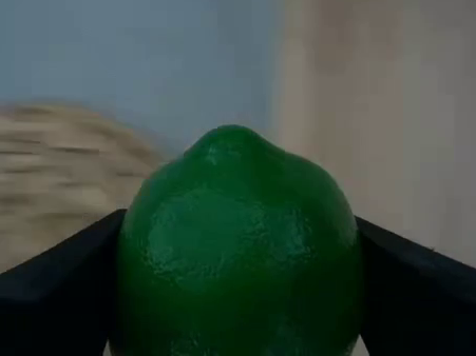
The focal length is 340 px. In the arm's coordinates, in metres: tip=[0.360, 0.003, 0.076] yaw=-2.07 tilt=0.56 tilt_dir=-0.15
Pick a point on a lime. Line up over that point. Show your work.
Lime: at (239, 252)
Going straight down, the gripper lands at: (234, 228)
Error right in the picture ≈ 0.006 m
Error up in the picture ≈ -0.005 m
Picture right, in the arm's axes = (cos(yaw), sin(yaw)) = (cos(-2.07), sin(-2.07)) = (-0.479, -0.878)
Picture up, in the arm's axes = (-sin(yaw), cos(yaw)) = (0.878, -0.479)
Move = error right × picture right + error up × picture up = 0.006 × (-0.479, -0.878) + (-0.005) × (0.878, -0.479) = (-0.007, -0.003) m
Target = tip + move = (0.360, 0.003) + (-0.007, -0.003) = (0.353, 0.000) m
Length of the move = √((-0.007)² + (-0.003)²) = 0.008 m
Lined up before the move (within 0.02 m)? 0.008 < 0.02, so yes
